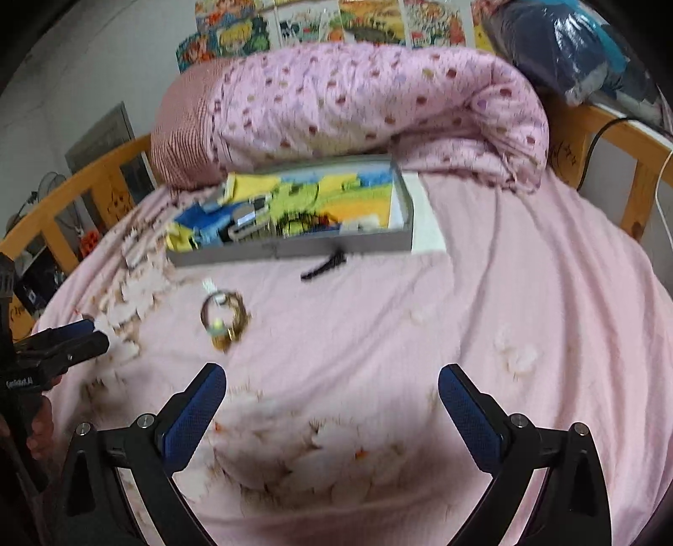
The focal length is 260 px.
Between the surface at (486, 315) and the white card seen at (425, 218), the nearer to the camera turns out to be the surface at (486, 315).
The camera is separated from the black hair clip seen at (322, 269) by 28.1 centimeters.
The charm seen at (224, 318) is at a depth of 25.5 centimeters.
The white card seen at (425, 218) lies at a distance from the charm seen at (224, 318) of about 28.4 centimeters.
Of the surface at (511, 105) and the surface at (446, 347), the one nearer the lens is the surface at (446, 347).
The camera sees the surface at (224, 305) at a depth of 26.8 centimeters.
